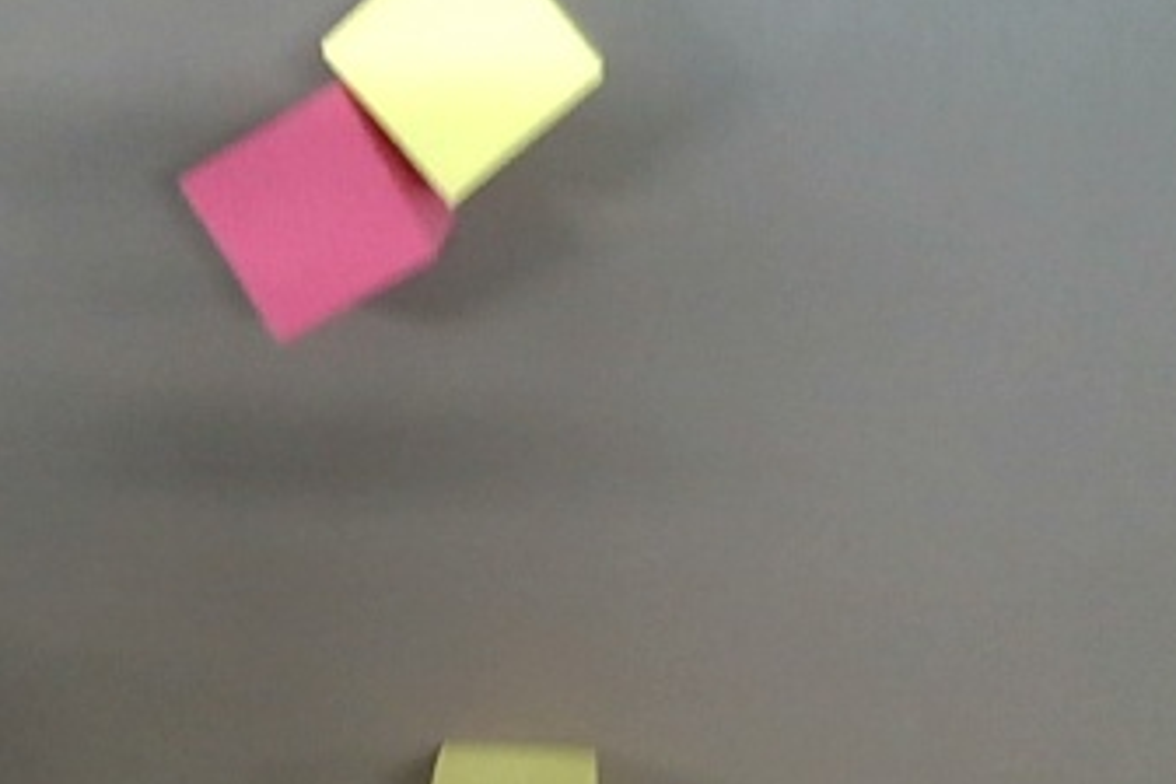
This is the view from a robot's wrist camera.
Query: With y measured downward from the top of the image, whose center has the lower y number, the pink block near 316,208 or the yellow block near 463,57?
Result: the yellow block
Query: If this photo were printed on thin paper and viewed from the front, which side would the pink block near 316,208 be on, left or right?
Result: left
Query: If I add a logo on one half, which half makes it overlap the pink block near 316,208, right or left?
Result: left
